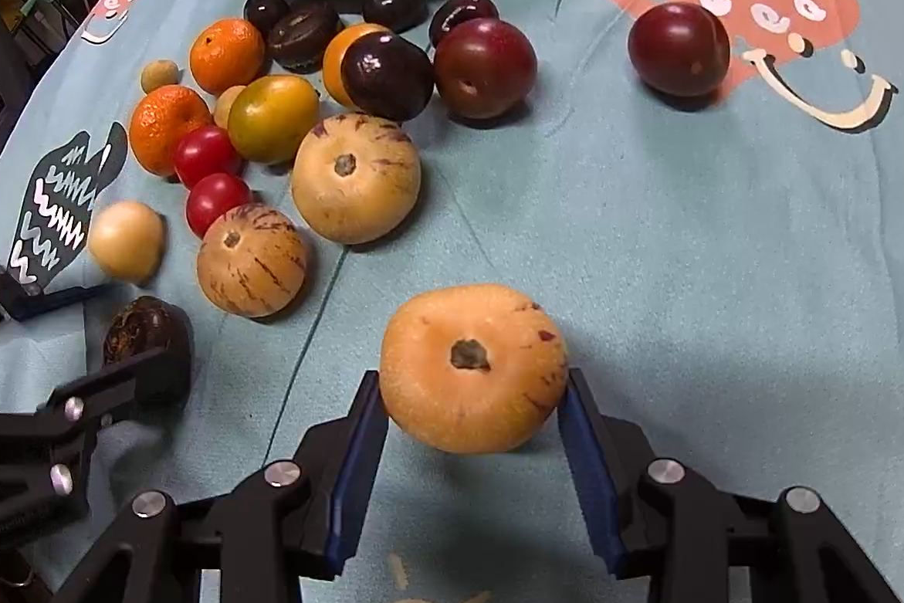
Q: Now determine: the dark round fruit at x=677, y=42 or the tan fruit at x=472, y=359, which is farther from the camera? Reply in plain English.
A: As for the dark round fruit at x=677, y=42 and the tan fruit at x=472, y=359, the farther away is the dark round fruit.
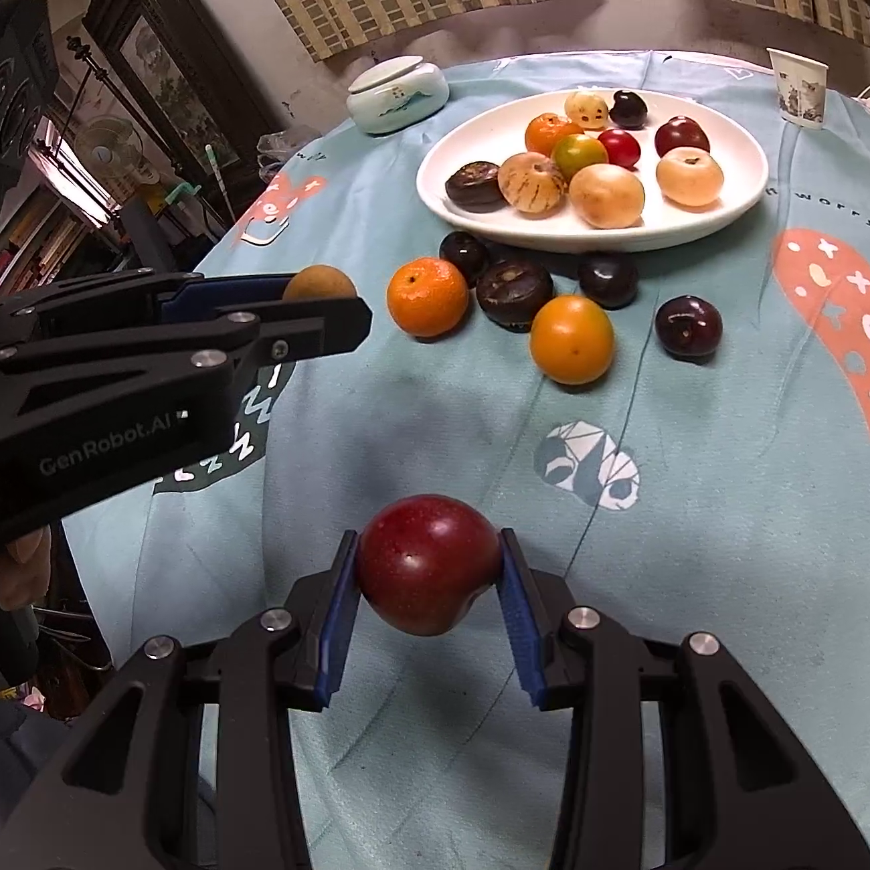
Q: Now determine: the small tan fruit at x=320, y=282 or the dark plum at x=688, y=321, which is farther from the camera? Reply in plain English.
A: As for the small tan fruit at x=320, y=282 and the dark plum at x=688, y=321, the farther away is the dark plum.
